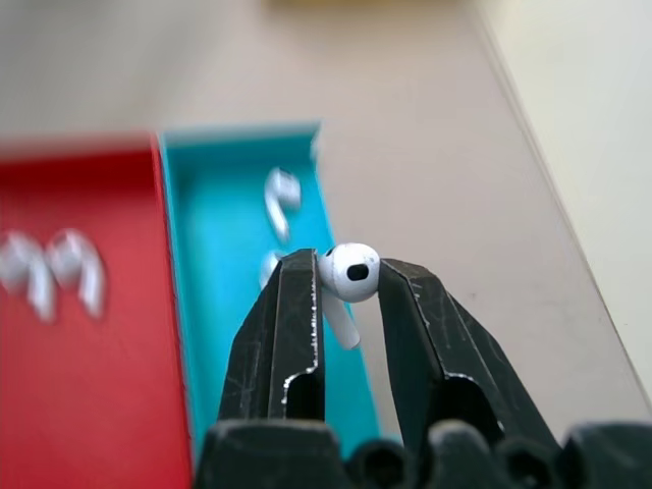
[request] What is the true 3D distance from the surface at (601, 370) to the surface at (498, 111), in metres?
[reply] 0.155 m
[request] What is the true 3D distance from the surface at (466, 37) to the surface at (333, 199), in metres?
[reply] 0.162 m
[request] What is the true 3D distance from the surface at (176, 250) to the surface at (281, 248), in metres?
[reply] 0.046 m
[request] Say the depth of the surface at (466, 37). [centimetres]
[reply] 26.8 cm
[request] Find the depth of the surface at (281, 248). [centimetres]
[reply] 18.6 cm
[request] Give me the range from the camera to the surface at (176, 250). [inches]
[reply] 6.5 in
